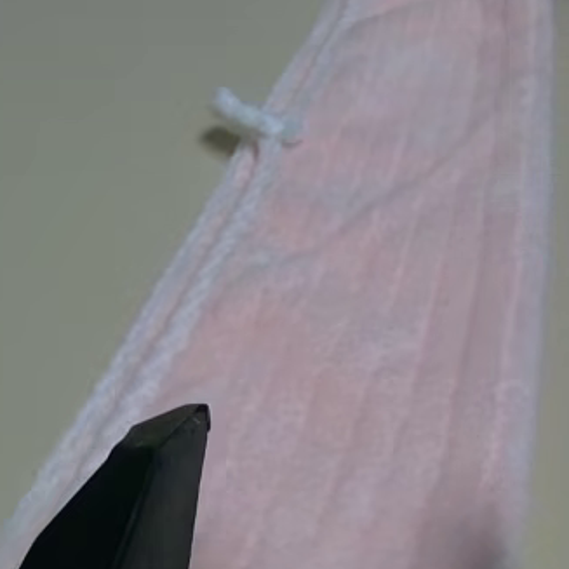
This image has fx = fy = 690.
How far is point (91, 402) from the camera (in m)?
0.210
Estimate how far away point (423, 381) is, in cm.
21.3
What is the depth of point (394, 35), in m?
0.367
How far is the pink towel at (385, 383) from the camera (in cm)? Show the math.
True span ≈ 14.0 cm
Edge pixels: (177, 257), (525, 468)
Apparent span = √((525 − 177)² + (468 − 257)²) = 407 px
Depth = focal length × true span ÷ apparent span = 690 × 14.0 ÷ 407 = 23.7 cm
